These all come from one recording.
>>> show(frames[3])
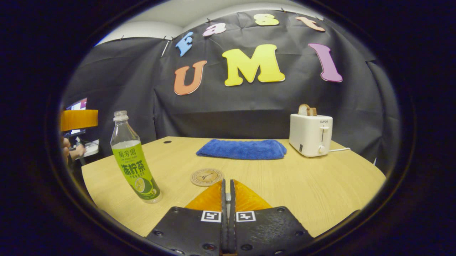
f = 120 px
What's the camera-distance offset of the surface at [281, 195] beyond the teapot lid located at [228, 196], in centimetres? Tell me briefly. Roughly 8.8 cm.
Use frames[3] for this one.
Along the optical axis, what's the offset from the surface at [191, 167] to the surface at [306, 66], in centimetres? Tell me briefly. The surface at [306, 66] is farther by 6.5 cm.
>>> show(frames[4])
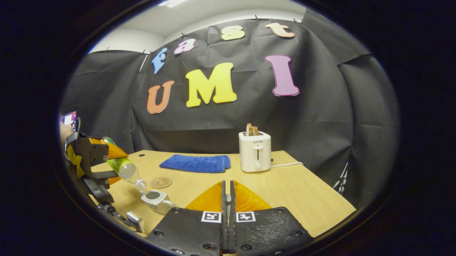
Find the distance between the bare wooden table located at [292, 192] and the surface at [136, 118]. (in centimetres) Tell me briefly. Close to 132.2 cm.
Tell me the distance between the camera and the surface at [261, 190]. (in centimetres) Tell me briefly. It's 30.0 cm away.
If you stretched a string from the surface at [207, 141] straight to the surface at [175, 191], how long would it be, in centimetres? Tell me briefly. Best guess: 43.8 cm.
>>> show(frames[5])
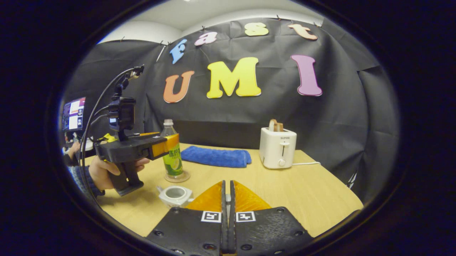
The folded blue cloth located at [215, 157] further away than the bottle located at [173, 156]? yes
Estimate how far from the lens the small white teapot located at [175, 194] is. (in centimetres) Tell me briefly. Close to 18.7 cm.
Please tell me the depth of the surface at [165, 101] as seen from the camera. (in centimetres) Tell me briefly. Approximately 84.4 cm.
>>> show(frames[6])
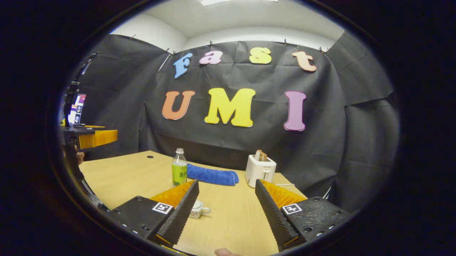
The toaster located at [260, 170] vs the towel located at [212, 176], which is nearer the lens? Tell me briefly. I'd say the toaster.
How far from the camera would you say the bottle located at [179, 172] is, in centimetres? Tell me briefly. 36.1 cm from the camera.
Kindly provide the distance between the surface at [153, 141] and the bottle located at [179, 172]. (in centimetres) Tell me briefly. Straight line: 79.3 cm.
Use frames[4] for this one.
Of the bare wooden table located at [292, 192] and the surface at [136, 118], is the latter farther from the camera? yes
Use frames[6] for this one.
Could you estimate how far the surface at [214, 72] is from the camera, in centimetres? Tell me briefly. The camera is 85.8 cm from the surface at [214, 72].
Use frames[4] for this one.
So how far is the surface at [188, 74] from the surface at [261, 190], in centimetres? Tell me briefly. Around 90.8 cm, point to point.
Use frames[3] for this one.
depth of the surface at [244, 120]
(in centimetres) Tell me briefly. I'd estimate 63.1 cm.
